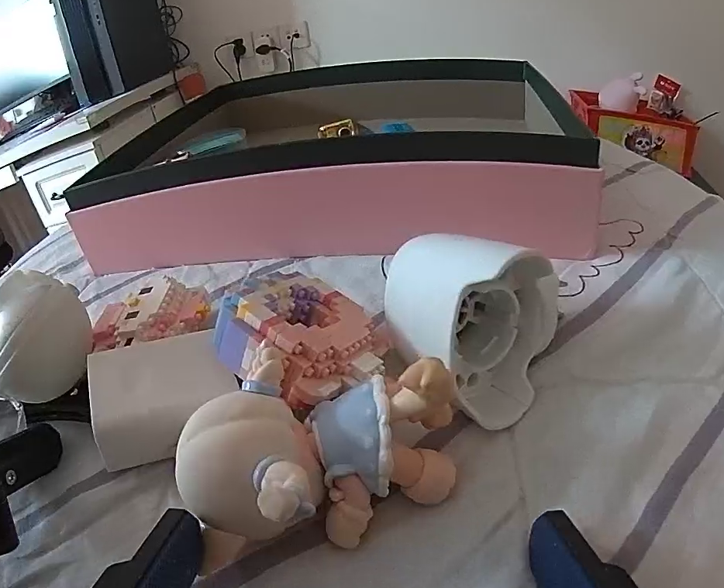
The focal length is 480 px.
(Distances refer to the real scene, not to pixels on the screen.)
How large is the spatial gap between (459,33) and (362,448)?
53.50 inches

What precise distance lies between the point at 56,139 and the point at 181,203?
3.409 ft

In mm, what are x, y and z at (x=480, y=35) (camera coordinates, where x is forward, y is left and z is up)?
(1179, -323, 745)

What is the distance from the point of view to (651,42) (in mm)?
1057

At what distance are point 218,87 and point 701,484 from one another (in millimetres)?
459

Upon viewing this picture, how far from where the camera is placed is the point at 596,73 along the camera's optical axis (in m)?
1.164

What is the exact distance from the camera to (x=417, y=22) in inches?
46.84

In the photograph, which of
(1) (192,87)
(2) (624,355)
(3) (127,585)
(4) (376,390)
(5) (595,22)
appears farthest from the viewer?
(1) (192,87)

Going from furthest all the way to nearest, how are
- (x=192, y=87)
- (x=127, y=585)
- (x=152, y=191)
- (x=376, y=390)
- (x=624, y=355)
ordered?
(x=192, y=87), (x=152, y=191), (x=624, y=355), (x=376, y=390), (x=127, y=585)

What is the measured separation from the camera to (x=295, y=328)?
14.2 centimetres

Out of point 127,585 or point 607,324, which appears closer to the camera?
point 127,585

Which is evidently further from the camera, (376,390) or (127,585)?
(376,390)

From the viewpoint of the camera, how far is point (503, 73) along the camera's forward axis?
1.216 feet

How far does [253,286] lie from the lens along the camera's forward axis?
15.5 centimetres

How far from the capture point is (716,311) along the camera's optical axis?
0.546ft

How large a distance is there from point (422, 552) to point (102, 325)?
0.474ft

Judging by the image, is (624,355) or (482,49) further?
(482,49)

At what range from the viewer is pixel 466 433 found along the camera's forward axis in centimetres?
13.8

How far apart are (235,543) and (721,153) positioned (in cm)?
167.7

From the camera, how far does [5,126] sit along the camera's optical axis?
146.6 cm

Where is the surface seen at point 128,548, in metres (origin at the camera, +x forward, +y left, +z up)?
(0.115, 0.071, -0.072)

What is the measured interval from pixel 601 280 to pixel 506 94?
25.4 cm

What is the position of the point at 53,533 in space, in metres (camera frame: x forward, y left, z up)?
(0.119, 0.104, -0.073)
